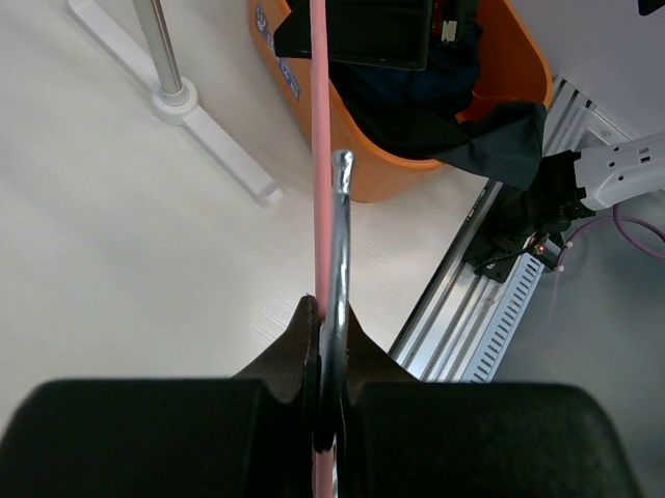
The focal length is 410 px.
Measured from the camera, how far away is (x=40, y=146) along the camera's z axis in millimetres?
476

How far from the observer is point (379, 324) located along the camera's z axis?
52.7 cm

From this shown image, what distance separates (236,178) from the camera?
52.4cm

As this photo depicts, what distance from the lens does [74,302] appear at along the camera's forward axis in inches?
17.56

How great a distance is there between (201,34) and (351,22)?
46.2cm

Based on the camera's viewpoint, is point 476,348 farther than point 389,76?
Yes

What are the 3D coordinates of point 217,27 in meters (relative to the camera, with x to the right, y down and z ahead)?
(-0.166, -0.322, 0.573)

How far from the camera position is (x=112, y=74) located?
20.44 inches

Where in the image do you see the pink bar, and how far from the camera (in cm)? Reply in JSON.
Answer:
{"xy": [320, 156], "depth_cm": 15.4}

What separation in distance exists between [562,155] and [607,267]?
0.28m

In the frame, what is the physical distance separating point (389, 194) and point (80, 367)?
1.337 ft

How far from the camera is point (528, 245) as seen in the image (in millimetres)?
598

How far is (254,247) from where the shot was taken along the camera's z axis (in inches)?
20.09

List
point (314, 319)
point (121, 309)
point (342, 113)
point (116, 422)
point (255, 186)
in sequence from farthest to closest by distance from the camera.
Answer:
point (255, 186), point (121, 309), point (342, 113), point (314, 319), point (116, 422)

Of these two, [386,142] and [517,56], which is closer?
[386,142]

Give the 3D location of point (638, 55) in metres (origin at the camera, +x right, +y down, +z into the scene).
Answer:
(0.475, -0.308, 0.626)

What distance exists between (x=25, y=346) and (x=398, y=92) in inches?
19.48

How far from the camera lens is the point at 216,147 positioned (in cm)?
50.8
